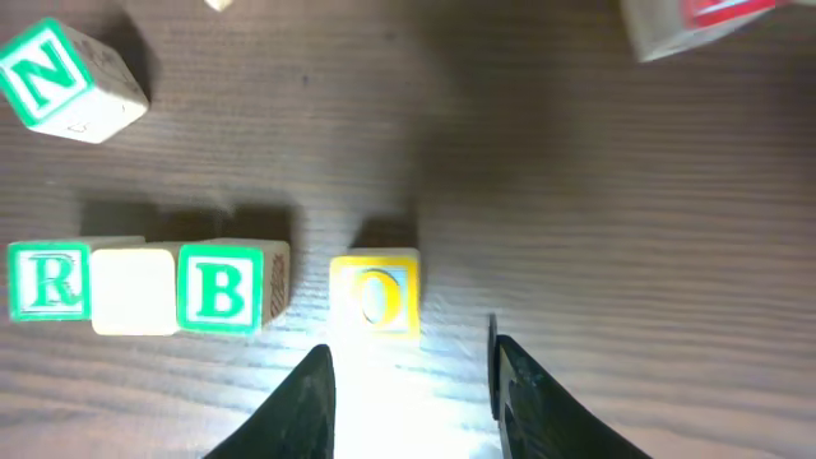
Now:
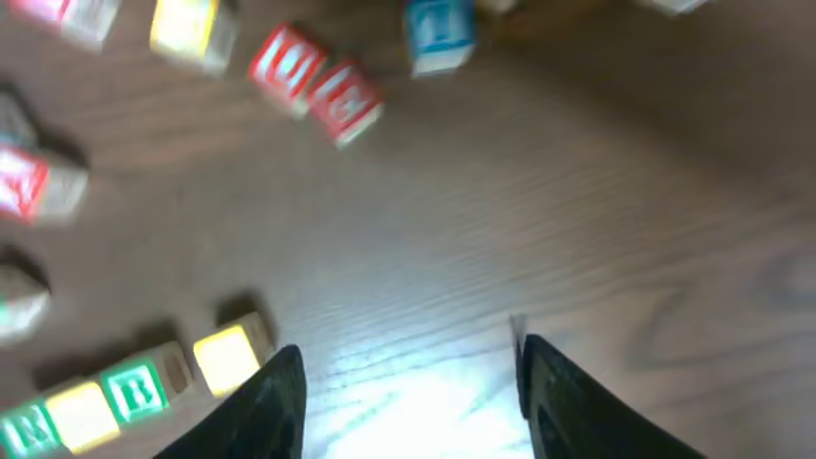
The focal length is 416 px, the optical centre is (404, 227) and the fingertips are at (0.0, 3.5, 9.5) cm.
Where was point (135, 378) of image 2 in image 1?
[229, 272]
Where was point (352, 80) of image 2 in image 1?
out of view
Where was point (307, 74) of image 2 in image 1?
out of view
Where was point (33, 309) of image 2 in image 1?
[124, 118]
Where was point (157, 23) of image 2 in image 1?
out of view
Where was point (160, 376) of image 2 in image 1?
[263, 284]
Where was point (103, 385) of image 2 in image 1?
[180, 264]
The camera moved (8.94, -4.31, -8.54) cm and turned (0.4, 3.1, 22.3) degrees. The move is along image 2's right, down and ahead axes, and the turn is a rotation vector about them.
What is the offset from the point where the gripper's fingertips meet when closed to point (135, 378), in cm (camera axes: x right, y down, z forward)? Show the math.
Same point in image 1: (229, 272)
Lens distortion: small
Corrected for the turn = (229, 272) rotated by (-0.4, -3.1, -22.3) degrees = (234, 345)
Parallax in x = 234 - 135 = 99 px
Pixels from centre = 234 - 404 = -170 px
Depth = (focal length * move right - pixels from centre * move ahead) / parallax = (416 * 8.94 - (-170) * (-8.54)) / 99 = (3719.04 - 1451.8) / 99 = 2267.24 / 99 = 22.9 cm
Right of the camera ~ -15.0 cm
Down from the camera ~ 8.4 cm
From the fingertips = (right, down, depth) - fingertips = (-15.0, 8.4, 22.9) - (0.0, 3.5, 9.5) = (-15.0, 4.9, 13.4) cm
Between the fingers? no
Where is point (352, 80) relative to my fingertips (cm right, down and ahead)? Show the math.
Same point in image 1: out of view, so can't triangulate
Estimated depth ~ 21.9 cm
Right of the camera = (x - centre x) * depth / focal length = (352 - 404) * 21.9 / 416 = -2.7 cm
Down from the camera = (y - centre y) * depth / focal length = (80 - 227) * 21.9 / 416 = -7.7 cm
From the fingertips = (right, down, depth) - fingertips = (-2.7, -7.7, 21.9) - (0.0, 3.5, 9.5) = (-2.7, -11.2, 12.4) cm
Between the fingers? no
